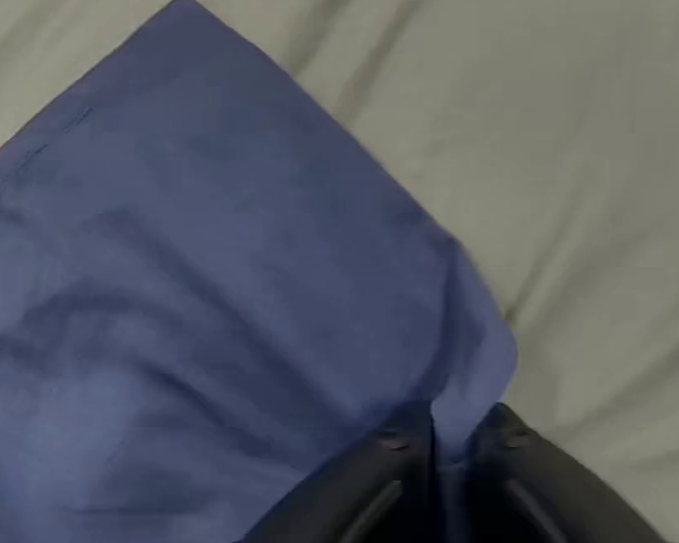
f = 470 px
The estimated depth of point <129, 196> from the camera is 13.7 cm.
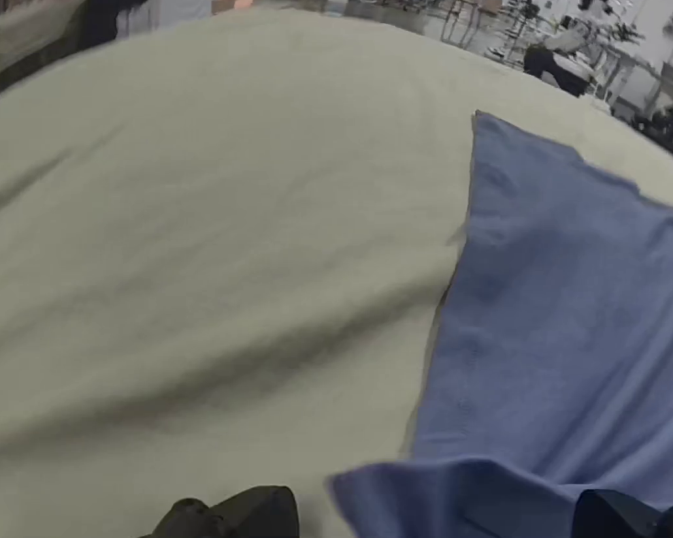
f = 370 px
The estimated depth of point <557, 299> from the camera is 19.4 cm.
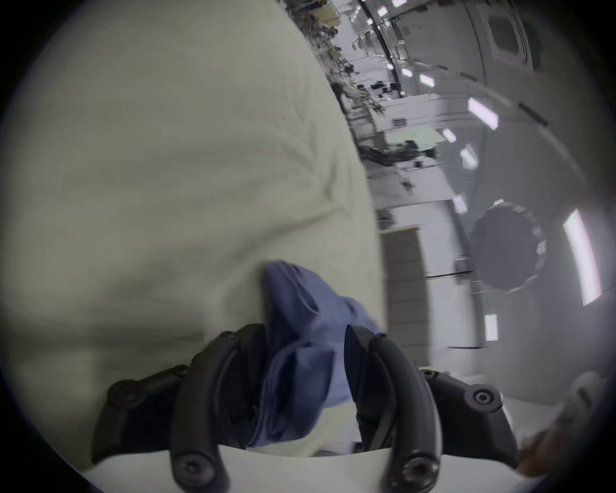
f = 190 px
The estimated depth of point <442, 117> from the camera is 404.1 cm.
